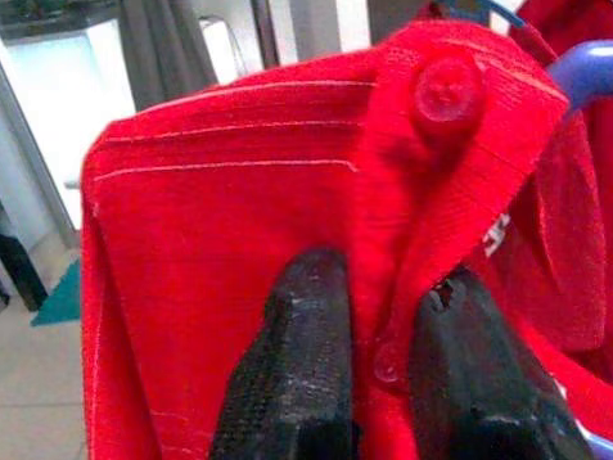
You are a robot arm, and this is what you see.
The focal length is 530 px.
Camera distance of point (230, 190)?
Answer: roughly 11.8 cm
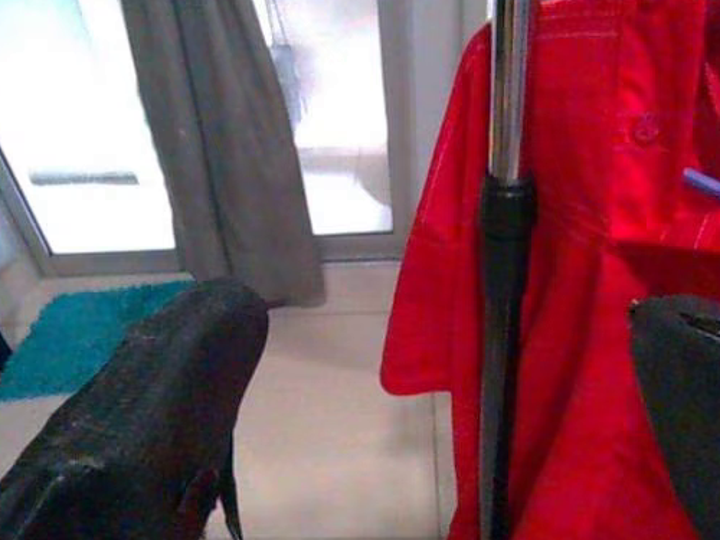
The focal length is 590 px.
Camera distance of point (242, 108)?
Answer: roughly 103.4 cm
